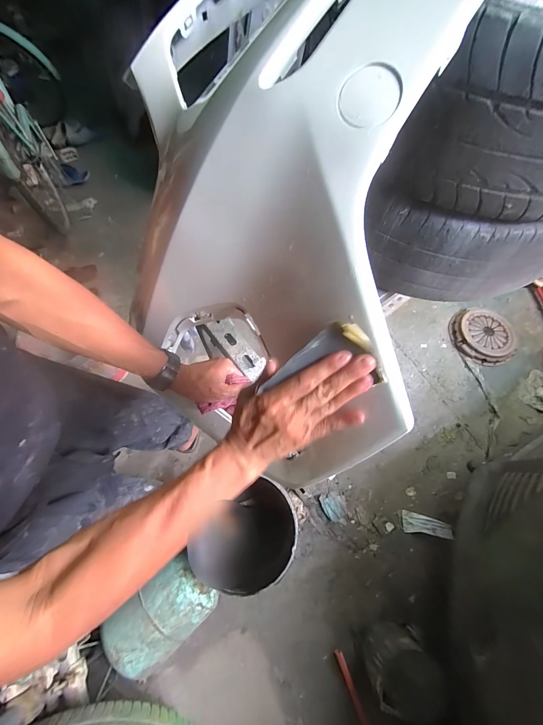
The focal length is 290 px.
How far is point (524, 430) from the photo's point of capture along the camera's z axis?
120.3 centimetres

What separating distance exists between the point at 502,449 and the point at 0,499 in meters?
1.471

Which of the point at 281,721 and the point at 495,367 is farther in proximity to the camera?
the point at 495,367

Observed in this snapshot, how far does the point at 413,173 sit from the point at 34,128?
233.1 centimetres

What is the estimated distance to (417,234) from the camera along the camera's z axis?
43.9 centimetres

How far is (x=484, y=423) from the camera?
1218mm

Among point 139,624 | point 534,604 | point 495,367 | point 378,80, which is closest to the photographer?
point 378,80

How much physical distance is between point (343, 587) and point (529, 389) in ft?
3.687

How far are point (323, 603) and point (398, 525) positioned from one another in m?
0.372

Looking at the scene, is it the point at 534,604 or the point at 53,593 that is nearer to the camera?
the point at 53,593

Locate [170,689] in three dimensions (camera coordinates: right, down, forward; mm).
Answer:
(-320, 1031, 931)

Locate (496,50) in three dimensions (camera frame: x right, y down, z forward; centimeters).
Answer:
(20.2, -27.9, 26.4)

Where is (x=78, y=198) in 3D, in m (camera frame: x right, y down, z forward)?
(-1.310, -1.110, 1.998)

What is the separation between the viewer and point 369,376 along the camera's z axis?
28.1cm

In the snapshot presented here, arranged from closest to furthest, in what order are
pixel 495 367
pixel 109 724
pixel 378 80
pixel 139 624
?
pixel 378 80, pixel 109 724, pixel 139 624, pixel 495 367

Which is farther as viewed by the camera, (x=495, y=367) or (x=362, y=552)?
(x=495, y=367)

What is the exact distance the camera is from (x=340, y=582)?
3.347 feet

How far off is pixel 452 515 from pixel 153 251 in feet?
4.176

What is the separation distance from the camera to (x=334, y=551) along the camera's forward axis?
3.493 ft

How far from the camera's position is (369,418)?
1.042 feet

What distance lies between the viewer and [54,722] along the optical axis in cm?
65.4

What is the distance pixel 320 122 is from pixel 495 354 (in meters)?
1.422

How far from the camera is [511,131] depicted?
29.6 centimetres
